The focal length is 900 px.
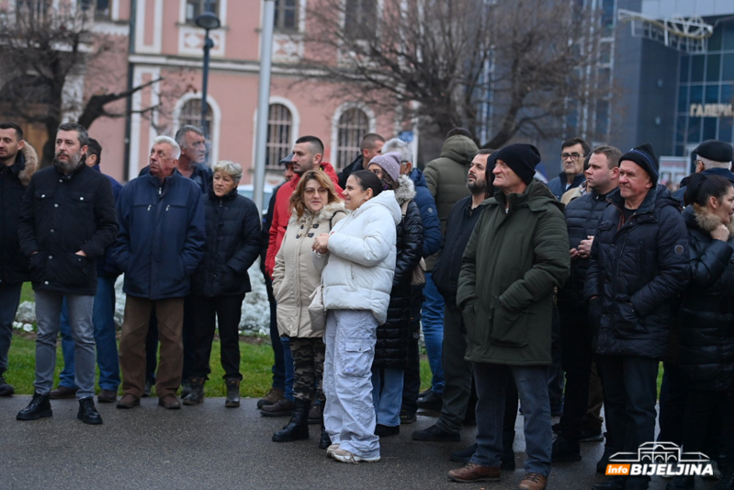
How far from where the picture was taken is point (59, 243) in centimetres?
712

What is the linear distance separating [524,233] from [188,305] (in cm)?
366

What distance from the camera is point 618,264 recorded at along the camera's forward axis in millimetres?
5602

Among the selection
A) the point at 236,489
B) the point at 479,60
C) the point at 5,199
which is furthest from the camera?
the point at 479,60

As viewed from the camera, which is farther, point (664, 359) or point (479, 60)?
point (479, 60)

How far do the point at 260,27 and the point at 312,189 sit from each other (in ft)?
98.9

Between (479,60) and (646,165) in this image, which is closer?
(646,165)

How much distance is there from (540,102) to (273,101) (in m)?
13.6

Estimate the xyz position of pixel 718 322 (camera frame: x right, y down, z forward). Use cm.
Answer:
(216, 47, 555)

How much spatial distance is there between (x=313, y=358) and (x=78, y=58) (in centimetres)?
2167

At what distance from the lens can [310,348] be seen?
6.79 m

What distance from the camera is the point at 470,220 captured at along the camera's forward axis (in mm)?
6637

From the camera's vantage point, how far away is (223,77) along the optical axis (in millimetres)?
35969

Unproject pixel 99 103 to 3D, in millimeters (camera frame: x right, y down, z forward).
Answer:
(-7626, -4036, 25812)

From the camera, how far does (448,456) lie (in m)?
6.51

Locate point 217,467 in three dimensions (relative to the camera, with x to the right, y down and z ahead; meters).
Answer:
(-1.00, 1.48, 6.02)

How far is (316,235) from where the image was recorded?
6.72 meters

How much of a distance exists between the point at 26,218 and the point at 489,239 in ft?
12.5

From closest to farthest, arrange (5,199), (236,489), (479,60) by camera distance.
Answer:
(236,489), (5,199), (479,60)

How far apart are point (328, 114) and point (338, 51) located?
7911 mm

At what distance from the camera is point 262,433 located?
6.96m

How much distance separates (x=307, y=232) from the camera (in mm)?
6785
